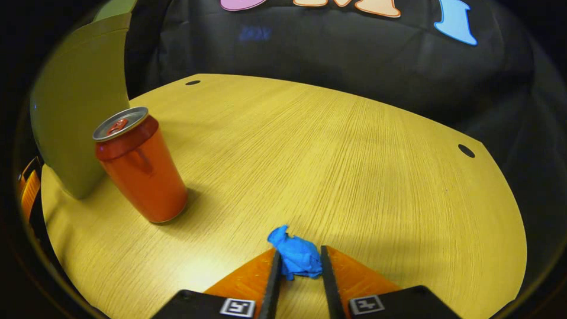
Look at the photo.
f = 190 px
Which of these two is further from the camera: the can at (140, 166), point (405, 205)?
Point (405, 205).
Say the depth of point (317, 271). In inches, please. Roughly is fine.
Approx. 5 inches.
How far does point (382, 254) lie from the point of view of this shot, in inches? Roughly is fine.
Approx. 6 inches.
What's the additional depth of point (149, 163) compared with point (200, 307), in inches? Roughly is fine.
Approx. 3 inches.
